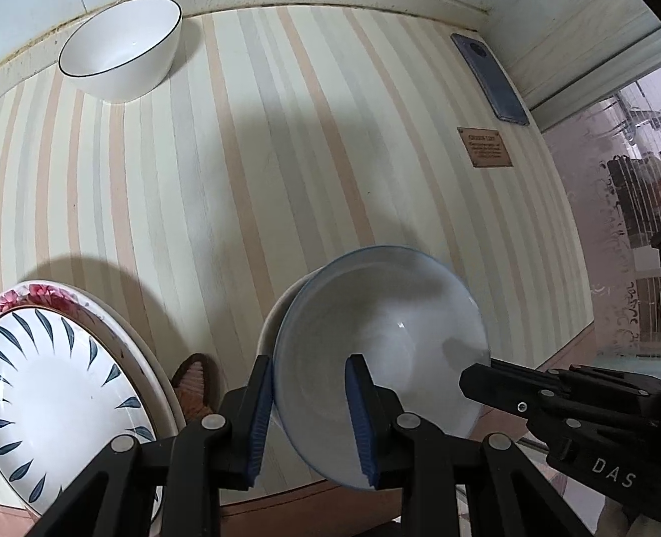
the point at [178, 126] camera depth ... 20.5 centimetres
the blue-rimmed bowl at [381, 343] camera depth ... 16.6 centimetres
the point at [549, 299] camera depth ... 28.7 centimetres
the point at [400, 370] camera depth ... 16.7 centimetres
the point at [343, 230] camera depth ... 22.8 centimetres
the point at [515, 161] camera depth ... 30.1 centimetres
